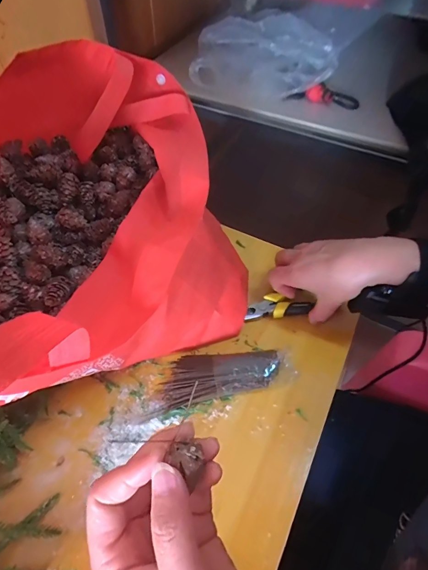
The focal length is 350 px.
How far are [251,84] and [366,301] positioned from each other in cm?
47.7

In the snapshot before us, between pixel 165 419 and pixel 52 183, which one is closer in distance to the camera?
pixel 165 419

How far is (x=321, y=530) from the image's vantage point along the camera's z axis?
34.7cm

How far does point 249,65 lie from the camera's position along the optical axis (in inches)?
24.28

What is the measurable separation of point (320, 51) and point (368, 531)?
649 millimetres

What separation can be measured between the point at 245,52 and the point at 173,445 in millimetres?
640

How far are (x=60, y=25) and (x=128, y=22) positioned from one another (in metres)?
0.148

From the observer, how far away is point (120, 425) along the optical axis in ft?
1.158

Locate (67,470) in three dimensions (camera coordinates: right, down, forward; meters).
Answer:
(-0.136, 0.172, 0.331)

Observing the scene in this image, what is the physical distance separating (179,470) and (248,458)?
191 millimetres

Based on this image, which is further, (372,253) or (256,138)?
(256,138)

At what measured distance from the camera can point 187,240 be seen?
286mm

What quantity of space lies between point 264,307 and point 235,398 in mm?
112

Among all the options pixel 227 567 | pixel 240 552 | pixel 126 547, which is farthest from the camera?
pixel 240 552

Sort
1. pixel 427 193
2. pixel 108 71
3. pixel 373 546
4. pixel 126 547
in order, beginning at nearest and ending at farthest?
pixel 126 547 < pixel 373 546 < pixel 108 71 < pixel 427 193

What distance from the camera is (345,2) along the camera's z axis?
1.613ft

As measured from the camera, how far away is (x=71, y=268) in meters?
0.393

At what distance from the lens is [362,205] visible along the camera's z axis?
2.113 feet

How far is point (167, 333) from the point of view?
34.7cm

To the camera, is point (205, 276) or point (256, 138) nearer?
point (205, 276)

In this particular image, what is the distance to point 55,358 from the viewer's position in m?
0.211

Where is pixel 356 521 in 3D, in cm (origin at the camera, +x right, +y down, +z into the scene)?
(13.3, 22.1, 34.2)

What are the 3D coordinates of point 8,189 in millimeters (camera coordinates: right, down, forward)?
(-230, -108, 388)
